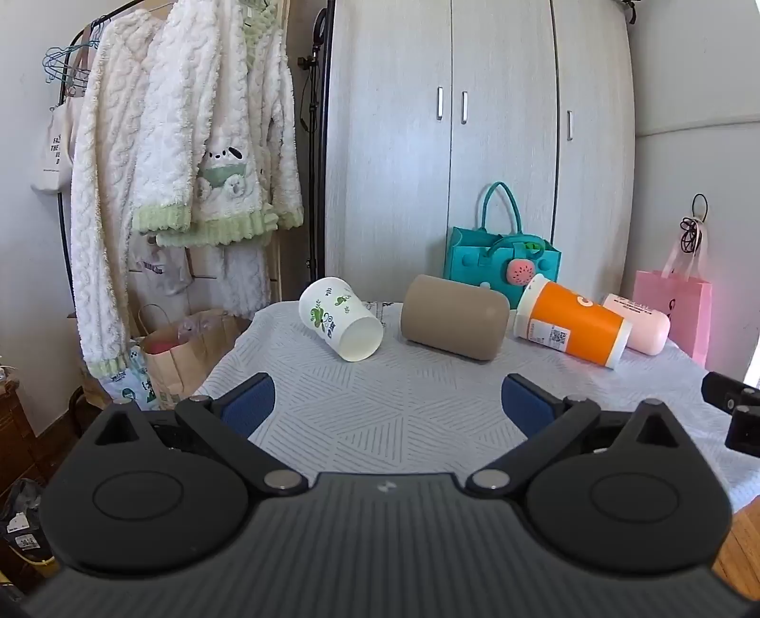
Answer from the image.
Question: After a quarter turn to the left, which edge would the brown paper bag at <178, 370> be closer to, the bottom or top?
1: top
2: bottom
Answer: 2

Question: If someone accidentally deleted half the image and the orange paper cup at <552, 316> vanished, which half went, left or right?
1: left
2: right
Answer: 2

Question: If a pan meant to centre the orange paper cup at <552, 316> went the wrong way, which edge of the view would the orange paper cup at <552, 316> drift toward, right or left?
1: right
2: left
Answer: 1

